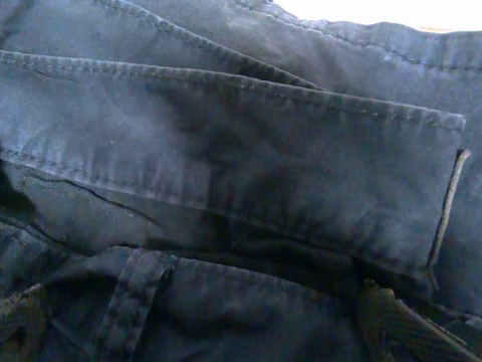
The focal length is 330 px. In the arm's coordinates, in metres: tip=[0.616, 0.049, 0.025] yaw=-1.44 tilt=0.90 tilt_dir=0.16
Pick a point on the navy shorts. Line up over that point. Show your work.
Navy shorts: at (211, 151)
Where the gripper would land: (200, 297)
Gap right in the picture ≈ 0.003 m
Gap up in the picture ≈ 0.052 m
Picture right, in the arm's axes = (cos(yaw), sin(yaw)) = (cos(-1.44), sin(-1.44)) = (0.130, -0.991)
Picture up, in the arm's axes = (-sin(yaw), cos(yaw)) = (0.991, 0.130)
Move = gap right × picture right + gap up × picture up = 0.003 × (0.130, -0.991) + 0.052 × (0.991, 0.130) = (0.052, 0.004) m
Target = tip + move = (0.616, 0.049) + (0.052, 0.004) = (0.668, 0.053) m
Length of the move = √(0.052² + 0.004²) = 0.052 m
Lined up before moving (within 0.02 m)? 0.052 ≥ 0.02, so no
